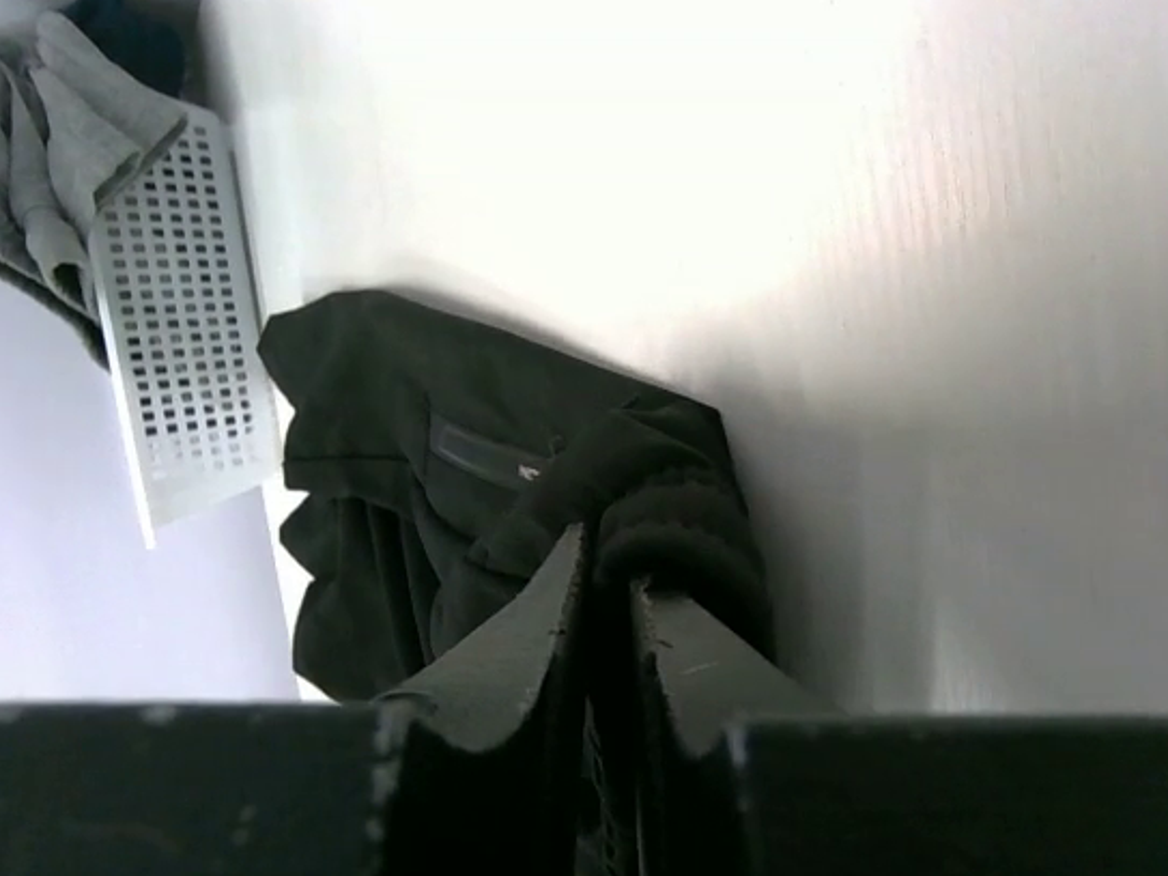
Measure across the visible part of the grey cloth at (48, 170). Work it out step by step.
Physical span ≈ 17.1 cm
Endpoints: (9, 281), (93, 46)
Apparent span = √((93 - 9)² + (281 - 46)²) = 250 px
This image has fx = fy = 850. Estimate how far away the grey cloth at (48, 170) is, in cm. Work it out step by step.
Depth = focal length · physical span / apparent span = 850 · 17.1 / 250 = 58.1 cm
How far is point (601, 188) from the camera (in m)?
0.23
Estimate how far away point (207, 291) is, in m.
0.62
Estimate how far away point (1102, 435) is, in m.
0.13
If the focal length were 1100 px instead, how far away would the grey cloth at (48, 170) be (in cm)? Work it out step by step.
Depth = focal length · physical span / apparent span = 1100 · 17.1 / 250 = 75.2 cm
